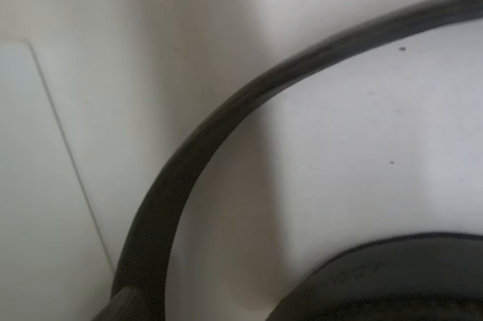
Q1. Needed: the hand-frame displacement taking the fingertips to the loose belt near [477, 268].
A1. Right 0.053 meters / up 0.013 meters / forward 0.001 meters.

